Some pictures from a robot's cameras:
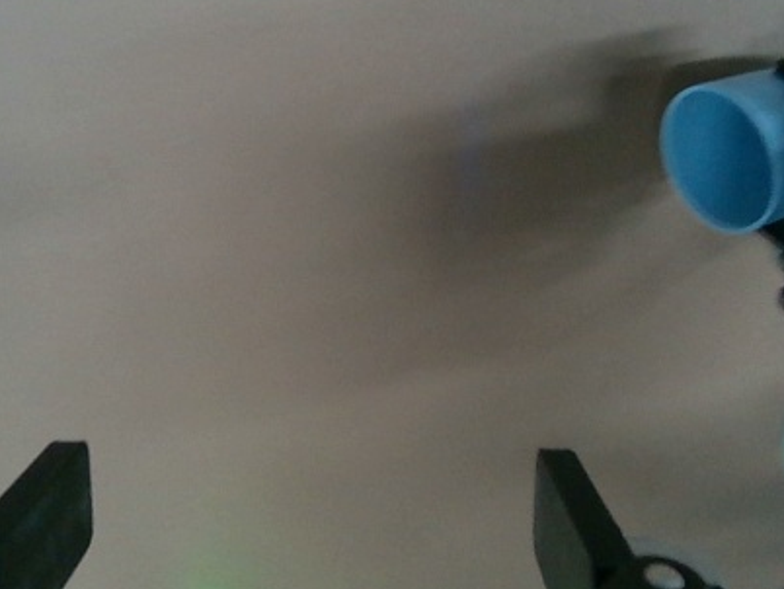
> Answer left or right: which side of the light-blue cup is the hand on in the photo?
Left.
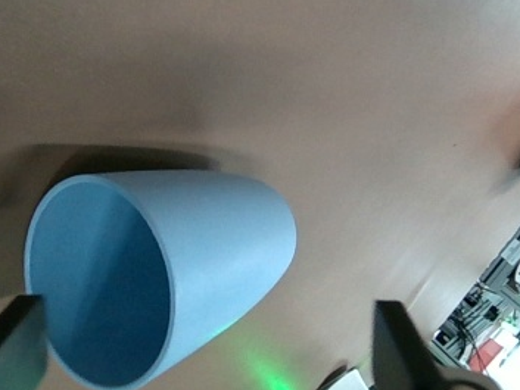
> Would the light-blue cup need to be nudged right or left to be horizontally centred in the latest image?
Right.
